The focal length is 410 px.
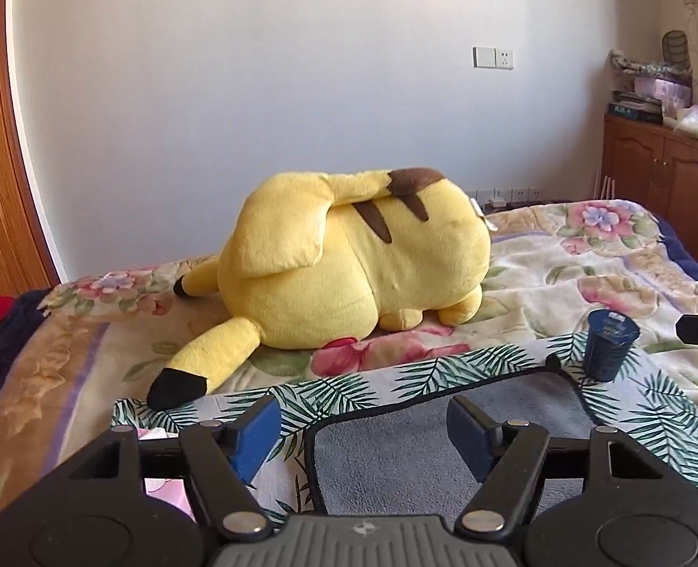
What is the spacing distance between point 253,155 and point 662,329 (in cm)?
133.2

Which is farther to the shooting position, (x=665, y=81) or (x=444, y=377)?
(x=665, y=81)

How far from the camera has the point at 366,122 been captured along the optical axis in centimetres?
137.7

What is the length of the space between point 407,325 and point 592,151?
1515mm

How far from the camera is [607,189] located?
4.821ft

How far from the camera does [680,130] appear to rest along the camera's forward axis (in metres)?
1.00

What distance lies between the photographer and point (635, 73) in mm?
1184

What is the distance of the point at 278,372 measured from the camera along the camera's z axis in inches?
18.78

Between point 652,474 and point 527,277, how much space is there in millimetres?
629

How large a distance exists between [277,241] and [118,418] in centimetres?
27.7

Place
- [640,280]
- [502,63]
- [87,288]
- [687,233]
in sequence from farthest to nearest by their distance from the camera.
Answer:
[502,63]
[687,233]
[87,288]
[640,280]

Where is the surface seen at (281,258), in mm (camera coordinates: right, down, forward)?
(-76, -29, 454)

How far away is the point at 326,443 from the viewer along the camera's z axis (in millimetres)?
352

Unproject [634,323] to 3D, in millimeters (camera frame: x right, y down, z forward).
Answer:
(326, 41, 379)

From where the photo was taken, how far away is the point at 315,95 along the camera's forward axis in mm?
1310

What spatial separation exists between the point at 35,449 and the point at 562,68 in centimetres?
190.9

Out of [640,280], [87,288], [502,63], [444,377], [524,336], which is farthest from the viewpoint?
[502,63]

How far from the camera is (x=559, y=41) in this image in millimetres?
1259

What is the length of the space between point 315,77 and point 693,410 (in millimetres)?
1388

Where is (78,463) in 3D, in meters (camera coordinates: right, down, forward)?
(-0.063, 0.040, 0.071)

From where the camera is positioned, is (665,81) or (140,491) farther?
(665,81)

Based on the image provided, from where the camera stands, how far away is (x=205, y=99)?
126.1 cm

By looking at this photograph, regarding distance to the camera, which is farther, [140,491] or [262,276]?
[262,276]
